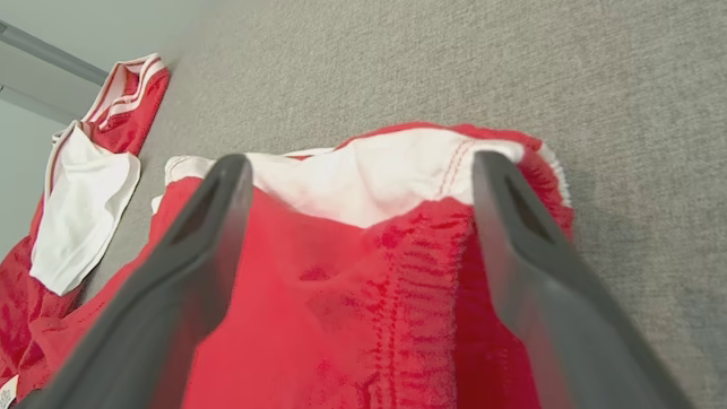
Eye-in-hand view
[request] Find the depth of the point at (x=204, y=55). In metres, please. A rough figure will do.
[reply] 0.45 metres.
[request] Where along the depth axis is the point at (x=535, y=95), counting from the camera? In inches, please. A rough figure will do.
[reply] 8 inches.
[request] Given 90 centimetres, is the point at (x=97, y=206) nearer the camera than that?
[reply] Yes.
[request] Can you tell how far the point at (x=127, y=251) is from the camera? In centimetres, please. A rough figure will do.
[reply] 41 centimetres.
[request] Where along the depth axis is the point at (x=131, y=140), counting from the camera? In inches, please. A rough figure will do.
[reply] 19 inches.
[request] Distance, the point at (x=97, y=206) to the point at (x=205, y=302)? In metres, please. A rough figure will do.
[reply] 0.42 metres.
